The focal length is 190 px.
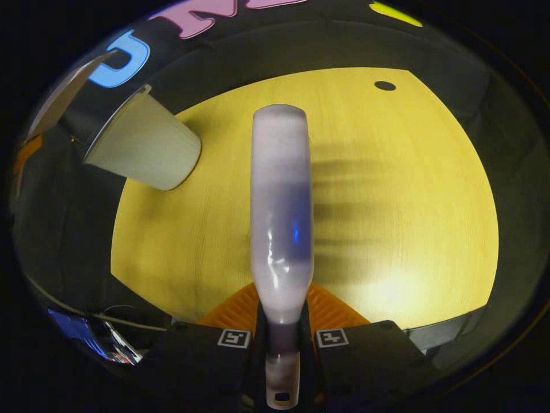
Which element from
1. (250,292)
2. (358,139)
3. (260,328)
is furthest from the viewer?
(358,139)

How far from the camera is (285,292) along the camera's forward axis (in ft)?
0.289

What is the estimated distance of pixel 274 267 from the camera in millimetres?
88

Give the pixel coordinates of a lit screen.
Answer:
[83,335]

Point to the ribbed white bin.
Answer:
(145,146)

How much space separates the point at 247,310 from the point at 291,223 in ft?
0.211

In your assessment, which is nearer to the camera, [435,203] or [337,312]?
[337,312]

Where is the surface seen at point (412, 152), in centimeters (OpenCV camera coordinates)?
(14.6, -6.6, 14.7)

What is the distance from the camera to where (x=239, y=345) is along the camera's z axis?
0.176 ft

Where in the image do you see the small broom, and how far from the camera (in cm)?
[281, 207], 9.1 cm

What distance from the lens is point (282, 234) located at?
8.9cm

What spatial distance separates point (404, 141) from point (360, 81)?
132 millimetres

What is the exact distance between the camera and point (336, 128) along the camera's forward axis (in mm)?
184

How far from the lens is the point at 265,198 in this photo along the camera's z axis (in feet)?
0.304

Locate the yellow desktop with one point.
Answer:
[398, 190]

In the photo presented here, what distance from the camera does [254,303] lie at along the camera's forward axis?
9.9 centimetres

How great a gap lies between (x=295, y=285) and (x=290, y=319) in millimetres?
29

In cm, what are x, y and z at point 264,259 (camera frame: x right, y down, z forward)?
(-0.5, 3.1, 9.0)

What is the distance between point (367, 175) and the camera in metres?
0.160

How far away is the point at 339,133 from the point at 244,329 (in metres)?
0.214

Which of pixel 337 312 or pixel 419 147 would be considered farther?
pixel 419 147
